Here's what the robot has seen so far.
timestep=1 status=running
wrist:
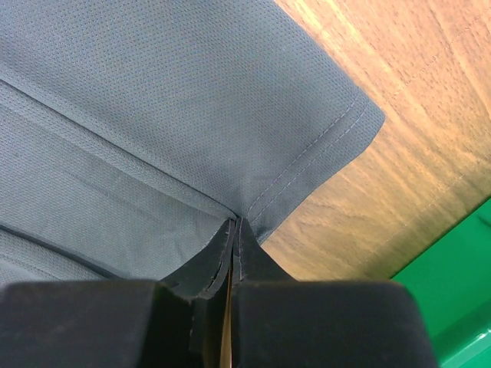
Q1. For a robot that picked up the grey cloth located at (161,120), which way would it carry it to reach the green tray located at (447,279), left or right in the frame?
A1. right

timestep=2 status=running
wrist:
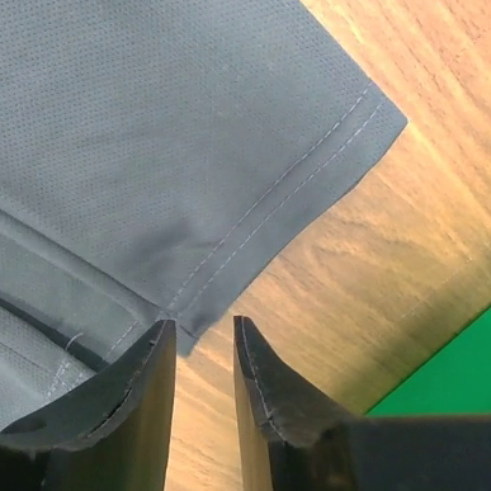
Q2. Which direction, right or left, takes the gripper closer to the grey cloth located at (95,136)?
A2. left

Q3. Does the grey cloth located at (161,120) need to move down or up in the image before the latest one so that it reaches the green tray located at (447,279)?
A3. down

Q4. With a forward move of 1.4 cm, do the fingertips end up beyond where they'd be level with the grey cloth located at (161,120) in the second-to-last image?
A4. nope

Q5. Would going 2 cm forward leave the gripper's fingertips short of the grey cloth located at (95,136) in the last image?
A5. yep

